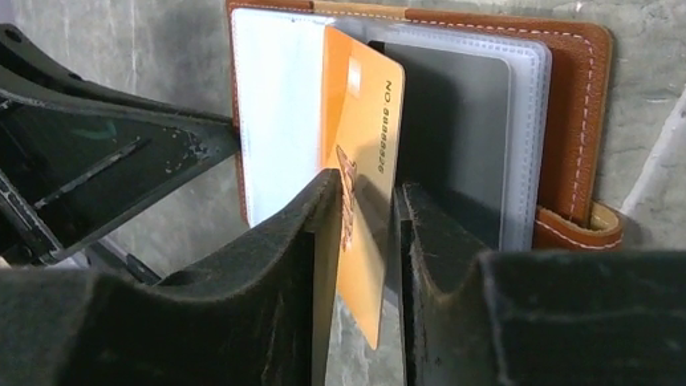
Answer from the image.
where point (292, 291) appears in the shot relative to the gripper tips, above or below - Below.
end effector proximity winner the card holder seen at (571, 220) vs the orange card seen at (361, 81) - The orange card.
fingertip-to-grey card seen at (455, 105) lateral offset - 2.0 cm to the right.
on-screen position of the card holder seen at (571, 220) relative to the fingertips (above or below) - Below.
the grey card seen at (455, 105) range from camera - 13.1 cm.
